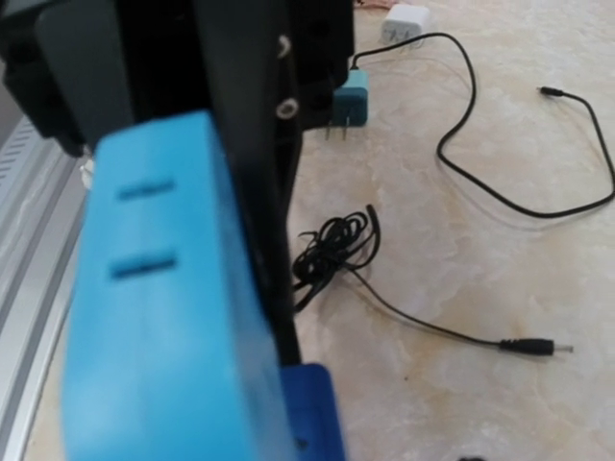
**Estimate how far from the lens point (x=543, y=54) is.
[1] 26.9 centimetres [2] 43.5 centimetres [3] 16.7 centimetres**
[2] 43.5 centimetres

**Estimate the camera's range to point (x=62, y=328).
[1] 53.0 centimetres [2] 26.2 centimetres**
[2] 26.2 centimetres

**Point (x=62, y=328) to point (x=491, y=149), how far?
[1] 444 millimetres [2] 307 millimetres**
[2] 307 millimetres

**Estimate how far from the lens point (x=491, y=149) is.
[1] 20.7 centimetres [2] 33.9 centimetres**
[2] 33.9 centimetres

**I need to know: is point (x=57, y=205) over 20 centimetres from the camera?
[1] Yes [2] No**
[1] Yes

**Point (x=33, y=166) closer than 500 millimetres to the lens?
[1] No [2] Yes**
[2] Yes

